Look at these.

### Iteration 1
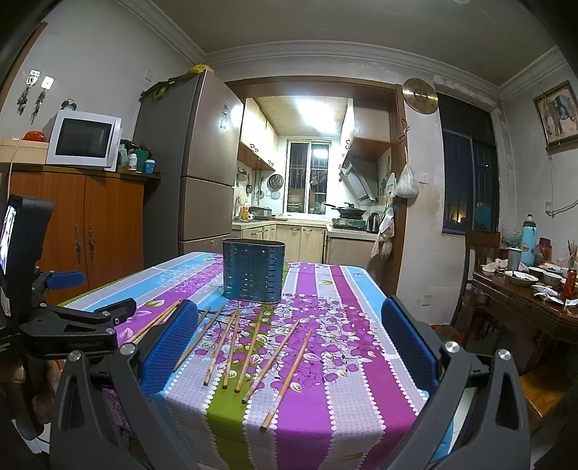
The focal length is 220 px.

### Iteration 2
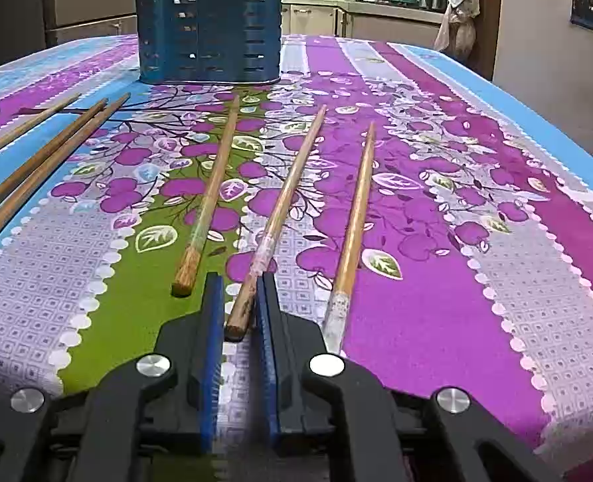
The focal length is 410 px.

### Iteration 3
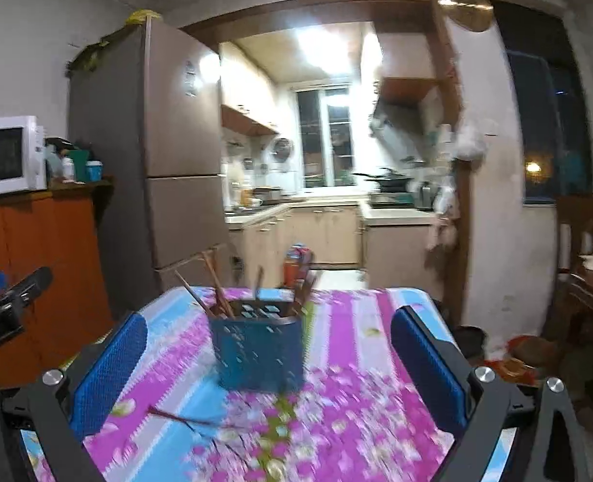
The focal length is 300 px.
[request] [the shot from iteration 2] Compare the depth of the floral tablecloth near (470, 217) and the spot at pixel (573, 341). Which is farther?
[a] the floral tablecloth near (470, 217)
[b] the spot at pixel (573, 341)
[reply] [a]
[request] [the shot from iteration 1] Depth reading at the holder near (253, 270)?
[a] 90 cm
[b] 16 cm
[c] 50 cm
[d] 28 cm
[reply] [c]
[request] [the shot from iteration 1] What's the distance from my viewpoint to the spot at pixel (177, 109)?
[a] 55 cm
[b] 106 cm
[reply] [b]
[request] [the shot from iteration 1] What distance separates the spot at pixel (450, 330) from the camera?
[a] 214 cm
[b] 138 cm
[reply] [b]
